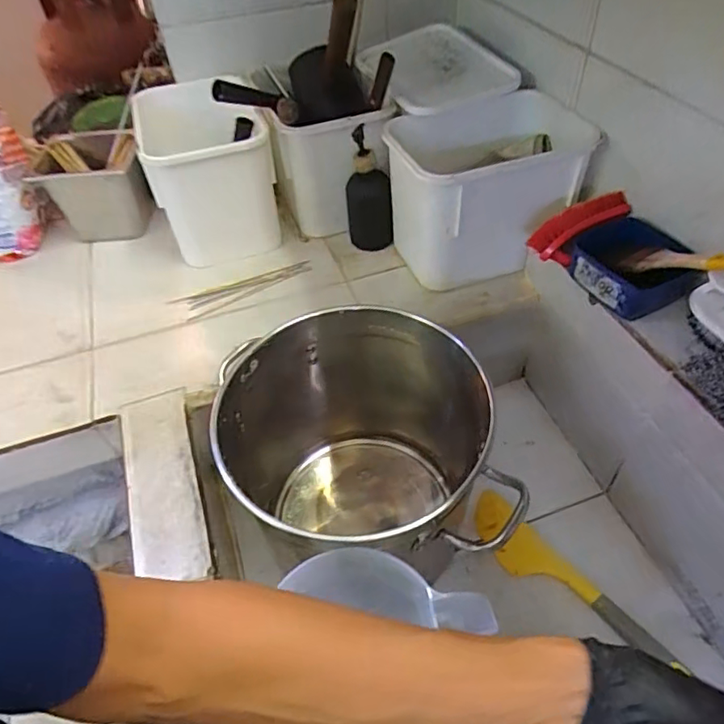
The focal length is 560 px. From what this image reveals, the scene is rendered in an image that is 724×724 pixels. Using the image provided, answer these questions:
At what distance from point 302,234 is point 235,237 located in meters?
0.12

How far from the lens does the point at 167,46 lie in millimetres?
1117

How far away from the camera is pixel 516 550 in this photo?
0.79 meters

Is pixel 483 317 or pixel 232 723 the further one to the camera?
pixel 483 317

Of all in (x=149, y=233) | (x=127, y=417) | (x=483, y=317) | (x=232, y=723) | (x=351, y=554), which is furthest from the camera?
(x=149, y=233)

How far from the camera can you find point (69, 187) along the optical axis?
1.00m

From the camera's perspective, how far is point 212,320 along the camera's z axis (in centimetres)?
87.6

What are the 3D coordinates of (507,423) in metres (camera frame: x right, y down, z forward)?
(0.252, 0.107, 0.969)

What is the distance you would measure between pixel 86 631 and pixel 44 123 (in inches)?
51.33

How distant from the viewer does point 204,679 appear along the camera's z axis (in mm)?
298

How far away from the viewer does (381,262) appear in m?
0.95

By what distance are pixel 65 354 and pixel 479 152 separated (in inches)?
29.43

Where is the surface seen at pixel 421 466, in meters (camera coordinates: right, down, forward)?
(0.097, 0.171, 0.915)

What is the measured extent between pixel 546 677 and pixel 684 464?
47.7 cm

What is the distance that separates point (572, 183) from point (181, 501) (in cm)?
67.9

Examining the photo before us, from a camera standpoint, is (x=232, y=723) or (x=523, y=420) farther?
(x=523, y=420)

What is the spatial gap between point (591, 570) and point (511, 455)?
21.4 centimetres

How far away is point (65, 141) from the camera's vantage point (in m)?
1.04

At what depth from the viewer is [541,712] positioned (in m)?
0.32

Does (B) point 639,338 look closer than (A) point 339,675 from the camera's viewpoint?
No

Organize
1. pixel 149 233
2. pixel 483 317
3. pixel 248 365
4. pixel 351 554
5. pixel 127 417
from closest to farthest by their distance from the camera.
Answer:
pixel 351 554 → pixel 248 365 → pixel 127 417 → pixel 483 317 → pixel 149 233

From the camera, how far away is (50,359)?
2.833ft

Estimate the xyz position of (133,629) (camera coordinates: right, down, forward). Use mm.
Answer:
(-120, 141, 294)
